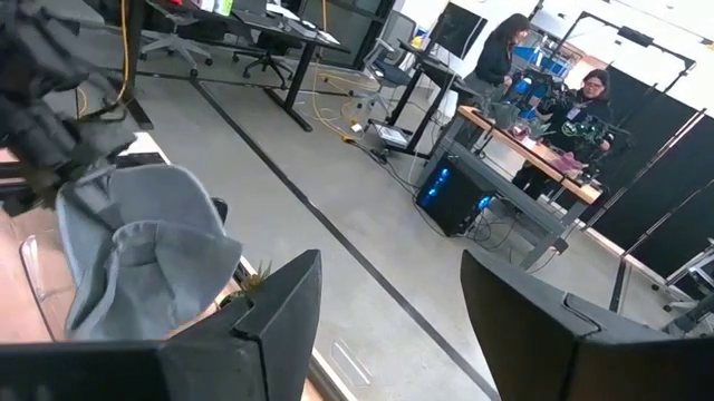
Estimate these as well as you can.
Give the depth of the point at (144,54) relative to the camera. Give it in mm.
Approximately 3160 mm.
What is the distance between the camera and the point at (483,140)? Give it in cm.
About 326.2 cm from the camera.
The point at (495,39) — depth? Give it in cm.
Estimated at 320.4 cm.
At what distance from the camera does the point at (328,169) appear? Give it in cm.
297.7 cm, roughly.
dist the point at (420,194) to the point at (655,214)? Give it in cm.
Straight line: 267.2 cm.
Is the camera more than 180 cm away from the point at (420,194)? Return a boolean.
True
